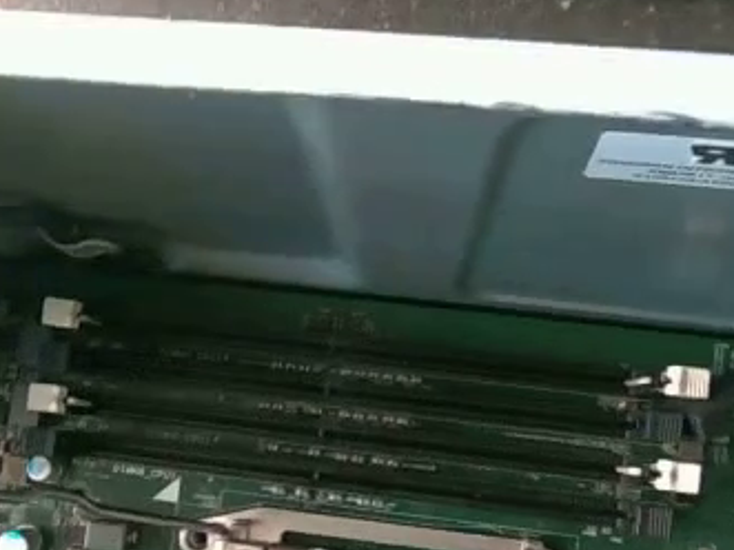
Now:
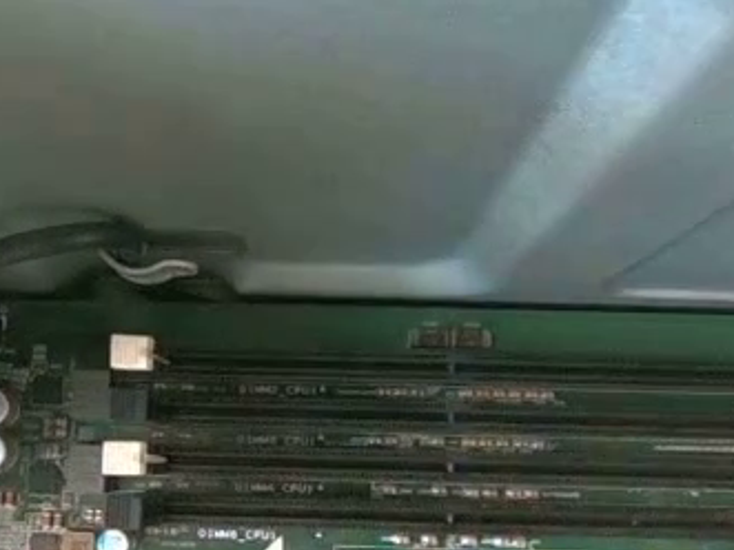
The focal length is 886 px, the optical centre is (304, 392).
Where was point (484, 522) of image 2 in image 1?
[348, 482]
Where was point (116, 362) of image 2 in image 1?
[47, 320]
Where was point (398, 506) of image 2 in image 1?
[278, 462]
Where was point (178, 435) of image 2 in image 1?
[105, 385]
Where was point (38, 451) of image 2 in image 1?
out of view
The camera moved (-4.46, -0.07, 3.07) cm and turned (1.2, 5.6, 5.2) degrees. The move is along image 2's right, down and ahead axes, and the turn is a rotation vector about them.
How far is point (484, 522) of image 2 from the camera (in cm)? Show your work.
In image 1: (348, 482)
Lens distortion: small
Without the rotation = (348, 482) rotated by (-1.2, -5.6, -5.2) degrees = (270, 500)
Disparity in x = 270 − 484 = -214 px
Pixels from centre = 270 − 304 = -34 px
Depth = (focal length × move right − pixels from centre × move ahead) ÷ disparity = (886 × (-4.46) − (-34) × 3.07) ÷ (-214) = (-3951.56 − (-104.38)) ÷ (-214) = -3847.18 ÷ (-214) = 18.0 cm
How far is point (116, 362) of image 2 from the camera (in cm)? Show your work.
In image 1: (47, 320)
Lens distortion: small
Without the rotation = (47, 320) rotated by (-1.2, -5.6, -5.2) degrees = (-54, 365)
Disparity in x = -54 − 116 = -170 px
Pixels from centre = -54 − 304 = -358 px
Depth = (focal length × move right − pixels from centre × move ahead) ÷ disparity = (886 × (-4.46) − (-358) × 3.07) ÷ (-170) = (-3951.56 − (-1099.06)) ÷ (-170) = -2852.5 ÷ (-170) = 16.8 cm
